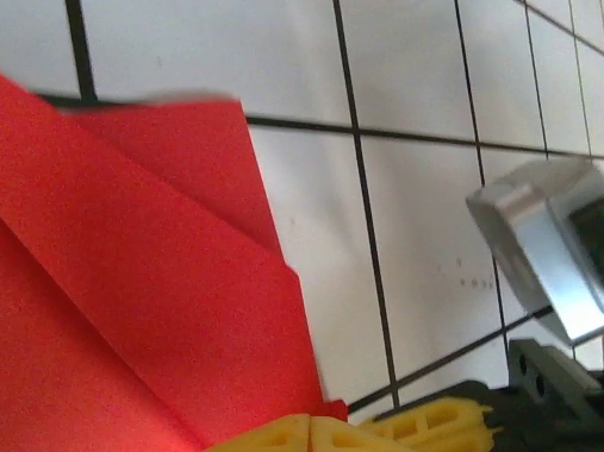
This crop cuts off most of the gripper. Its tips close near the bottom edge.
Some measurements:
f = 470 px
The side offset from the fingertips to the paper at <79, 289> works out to 5.2 cm left.
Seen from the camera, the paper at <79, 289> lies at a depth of 10.7 cm.
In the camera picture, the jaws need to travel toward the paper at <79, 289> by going up.
